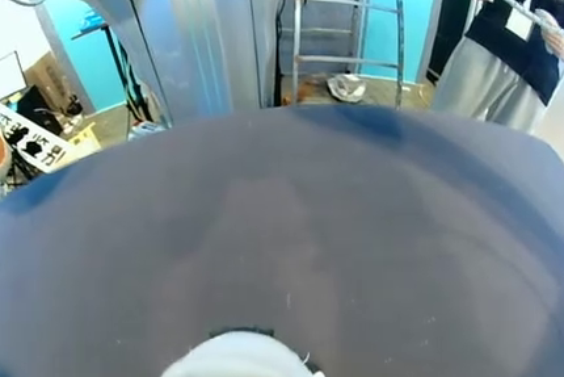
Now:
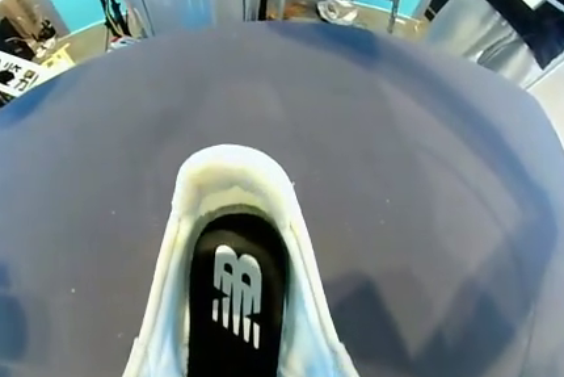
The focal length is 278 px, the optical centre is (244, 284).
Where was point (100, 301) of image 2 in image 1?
out of view
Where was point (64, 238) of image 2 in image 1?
[69, 360]
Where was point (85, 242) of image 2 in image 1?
[91, 370]
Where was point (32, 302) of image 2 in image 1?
out of view
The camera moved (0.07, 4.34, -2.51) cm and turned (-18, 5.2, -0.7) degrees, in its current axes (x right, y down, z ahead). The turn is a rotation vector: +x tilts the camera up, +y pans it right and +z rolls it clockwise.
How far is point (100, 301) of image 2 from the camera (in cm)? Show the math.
Same point in image 1: out of view, so can't triangulate
Depth by eye ≈ 20.7 cm
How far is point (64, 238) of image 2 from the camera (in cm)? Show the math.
Same point in image 1: (69, 360)
Lens distortion: too large to triangulate
Depth by eye ≈ 21.2 cm
